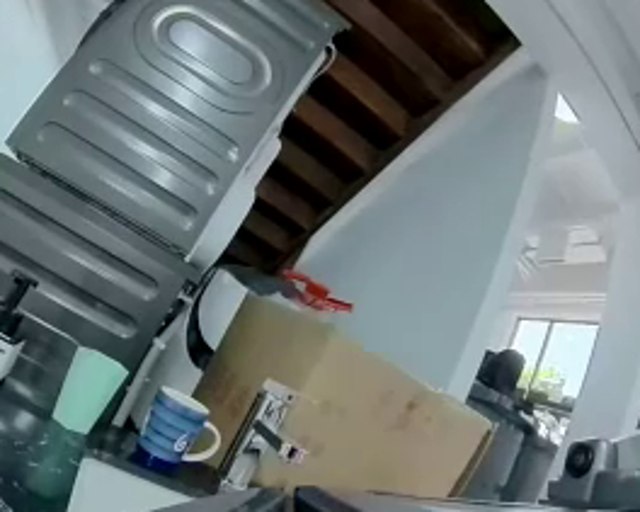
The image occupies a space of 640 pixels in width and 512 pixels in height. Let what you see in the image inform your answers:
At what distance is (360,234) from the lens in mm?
2145

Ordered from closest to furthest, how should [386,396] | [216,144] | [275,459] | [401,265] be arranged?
1. [275,459]
2. [386,396]
3. [216,144]
4. [401,265]

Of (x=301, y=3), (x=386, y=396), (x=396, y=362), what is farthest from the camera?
(x=396, y=362)

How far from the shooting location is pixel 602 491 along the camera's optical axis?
123 mm

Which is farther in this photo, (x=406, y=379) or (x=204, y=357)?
(x=204, y=357)

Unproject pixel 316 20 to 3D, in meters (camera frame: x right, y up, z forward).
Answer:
(-0.001, 0.664, 0.966)

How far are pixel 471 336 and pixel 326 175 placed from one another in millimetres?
1395

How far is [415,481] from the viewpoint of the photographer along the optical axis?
682 millimetres

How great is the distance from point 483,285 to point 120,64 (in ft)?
3.882

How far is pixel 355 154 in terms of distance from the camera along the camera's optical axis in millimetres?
2020

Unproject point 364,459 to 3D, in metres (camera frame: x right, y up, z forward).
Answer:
(0.091, -0.382, 0.624)

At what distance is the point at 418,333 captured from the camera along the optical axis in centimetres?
126.9

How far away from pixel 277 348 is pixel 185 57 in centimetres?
70.0

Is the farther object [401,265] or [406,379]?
[401,265]

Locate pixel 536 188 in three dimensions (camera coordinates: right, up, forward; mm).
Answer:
(815, 271, 1300)

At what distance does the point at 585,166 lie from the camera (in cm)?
199.6

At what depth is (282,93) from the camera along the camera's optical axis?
35.53 inches

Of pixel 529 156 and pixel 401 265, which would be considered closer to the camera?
pixel 529 156

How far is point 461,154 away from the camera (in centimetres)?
170.2

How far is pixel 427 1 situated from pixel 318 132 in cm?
81.4

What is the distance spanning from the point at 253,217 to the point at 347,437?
6.518ft

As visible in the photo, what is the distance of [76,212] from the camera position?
65.7 cm

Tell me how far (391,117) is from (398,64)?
0.278 meters
